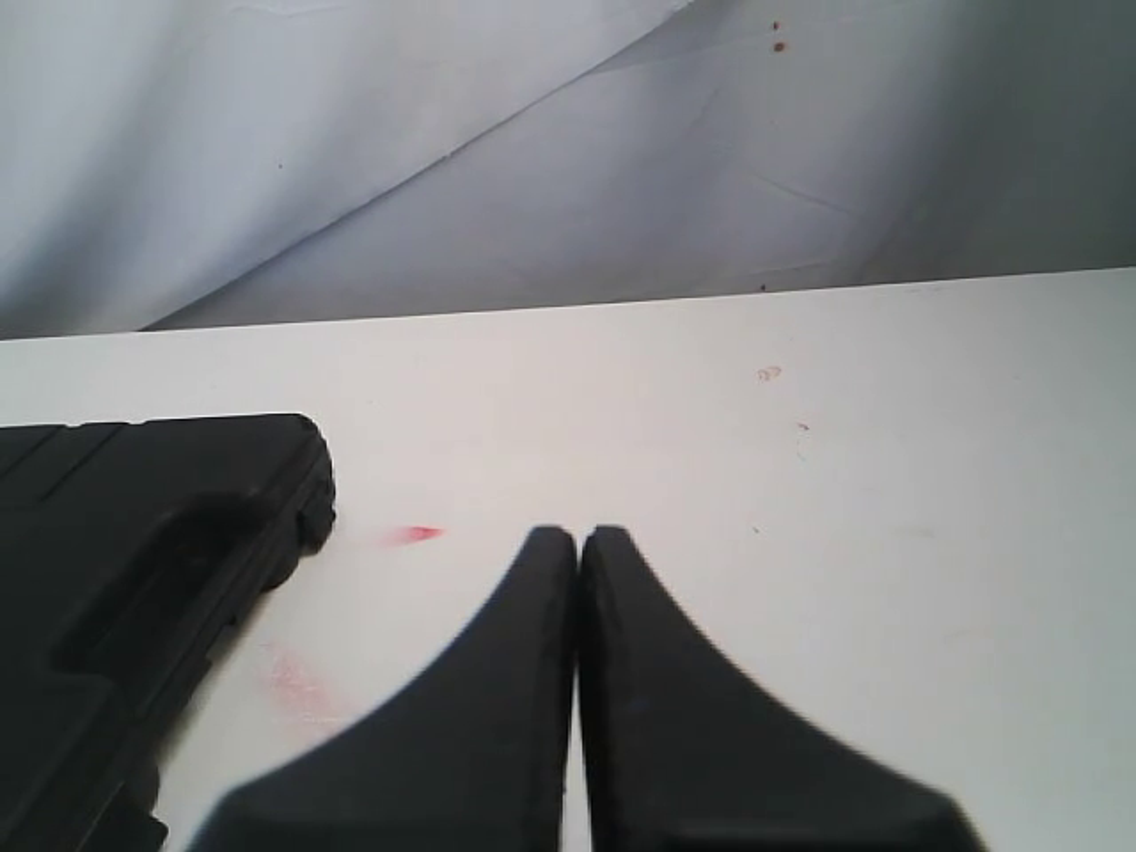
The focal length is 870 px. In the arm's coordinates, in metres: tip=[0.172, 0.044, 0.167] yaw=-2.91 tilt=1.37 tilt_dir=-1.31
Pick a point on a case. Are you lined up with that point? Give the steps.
Case: at (123, 567)
Spot straight below the gripper: below the picture
Gap right in the picture ≈ -0.210 m
Gap up in the picture ≈ 0.200 m
Picture right, in the arm's axes = (cos(yaw), sin(yaw)) = (cos(-2.91), sin(-2.91)) = (-0.973, -0.230)
Picture up, in the arm's axes = (-sin(yaw), cos(yaw)) = (0.230, -0.973)
Move = gap right × picture right + gap up × picture up = -0.210 × (-0.973, -0.230) + 0.200 × (0.230, -0.973) = (0.250, -0.146) m
Goal = tip + move = (0.172, 0.044) + (0.250, -0.146) = (0.422, -0.102) m
Length of the move = √(0.250² + (-0.146)²) = 0.290 m
Lined up (within 0.02 m)? 0.290 ≥ 0.02, so no
